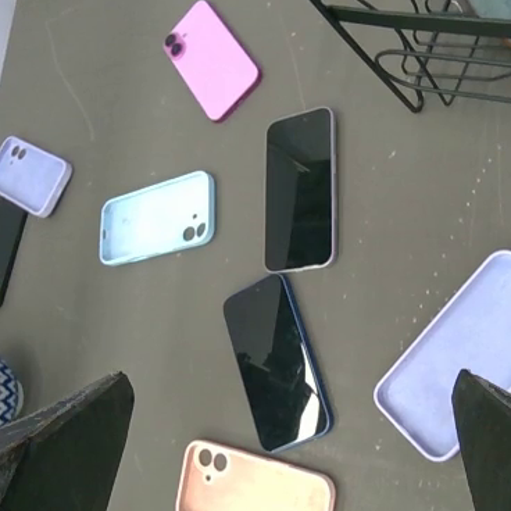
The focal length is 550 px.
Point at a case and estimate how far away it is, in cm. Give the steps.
Pixel: (29, 175)
Opposite edges: (13, 203), (42, 149)
Size in the image = √((42 - 13)² + (203 - 149)²) = 61 px
True size ≈ 7.9 cm
Depth = focal length × true size / size in the image = 550 × 7.9 / 61 = 71.2 cm
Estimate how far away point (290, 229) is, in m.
0.49
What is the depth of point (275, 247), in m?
0.49
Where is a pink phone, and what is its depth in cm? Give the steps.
Pixel: (214, 64)
Opposite edges: (183, 79), (236, 40)
Size in the image = √((236 - 183)² + (79 - 40)²) = 66 px
True size ≈ 7.1 cm
Depth = focal length × true size / size in the image = 550 × 7.1 / 66 = 59.2 cm
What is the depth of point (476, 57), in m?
0.43
